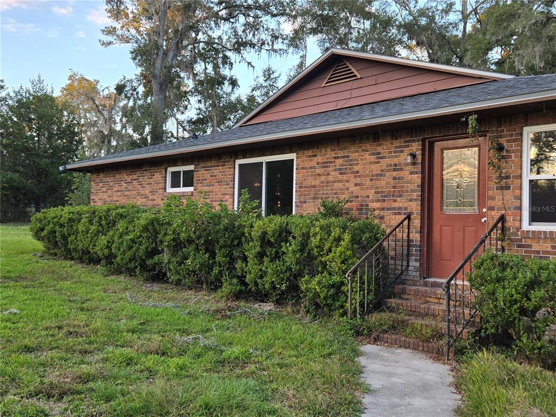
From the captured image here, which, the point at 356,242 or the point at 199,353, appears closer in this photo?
the point at 199,353

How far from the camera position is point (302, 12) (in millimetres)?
24703

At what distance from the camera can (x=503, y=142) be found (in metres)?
5.42

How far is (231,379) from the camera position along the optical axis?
10.9 feet

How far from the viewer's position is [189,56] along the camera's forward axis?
25281 mm

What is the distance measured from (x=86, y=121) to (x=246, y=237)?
37.1m

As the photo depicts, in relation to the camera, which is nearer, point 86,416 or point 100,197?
point 86,416

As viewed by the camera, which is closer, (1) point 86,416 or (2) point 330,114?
(1) point 86,416

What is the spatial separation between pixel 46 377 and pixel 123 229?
5350 millimetres

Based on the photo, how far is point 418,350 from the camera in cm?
441

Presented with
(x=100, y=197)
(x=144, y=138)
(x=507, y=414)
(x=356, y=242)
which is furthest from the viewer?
(x=144, y=138)

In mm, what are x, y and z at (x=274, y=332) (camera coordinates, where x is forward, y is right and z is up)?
(4648, -41, -1428)

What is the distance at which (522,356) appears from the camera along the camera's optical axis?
3918mm

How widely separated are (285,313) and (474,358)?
2.57 m

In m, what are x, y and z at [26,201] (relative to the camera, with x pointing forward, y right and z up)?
(30.89, -19.25, 0.56)

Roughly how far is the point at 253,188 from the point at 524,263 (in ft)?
17.4

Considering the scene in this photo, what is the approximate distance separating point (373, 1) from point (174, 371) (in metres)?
24.8

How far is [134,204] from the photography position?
31.3 feet

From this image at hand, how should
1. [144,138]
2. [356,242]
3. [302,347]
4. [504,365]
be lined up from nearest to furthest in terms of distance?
[504,365], [302,347], [356,242], [144,138]

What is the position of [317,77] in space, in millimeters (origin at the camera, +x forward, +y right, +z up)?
(10008, 976, 3236)

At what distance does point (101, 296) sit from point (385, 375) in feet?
15.1

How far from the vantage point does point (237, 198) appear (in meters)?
8.59

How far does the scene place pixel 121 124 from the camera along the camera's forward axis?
30.9 meters
